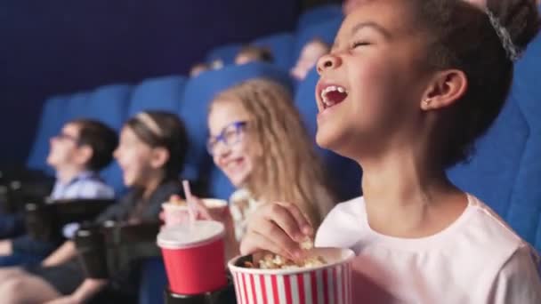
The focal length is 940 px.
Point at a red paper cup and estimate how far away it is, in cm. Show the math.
Pixel: (194, 257)
Endpoints: (189, 223), (198, 293)
Span in pixels = √((198 - 189)² + (293 - 223)²) = 71 px
Actual span ≈ 9.5 cm
Depth = focal length × actual span / span in pixels = 940 × 9.5 / 71 = 125.8 cm
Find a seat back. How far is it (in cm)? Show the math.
Pixel: (108, 115)
Endpoints: (100, 87), (117, 195)
Span in pixels = √((117 - 100)² + (195 - 87)²) = 109 px
Actual span ≈ 36.7 cm
Depth = focal length × actual span / span in pixels = 940 × 36.7 / 109 = 316.5 cm
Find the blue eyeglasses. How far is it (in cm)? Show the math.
Pixel: (227, 136)
Endpoints: (206, 148), (246, 123)
Span in pixels = √((246 - 206)² + (148 - 123)²) = 47 px
Actual span ≈ 8.4 cm
Depth = focal length × actual span / span in pixels = 940 × 8.4 / 47 = 168.0 cm
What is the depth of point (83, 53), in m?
3.936
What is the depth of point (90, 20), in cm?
392.4
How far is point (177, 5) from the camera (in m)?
4.085
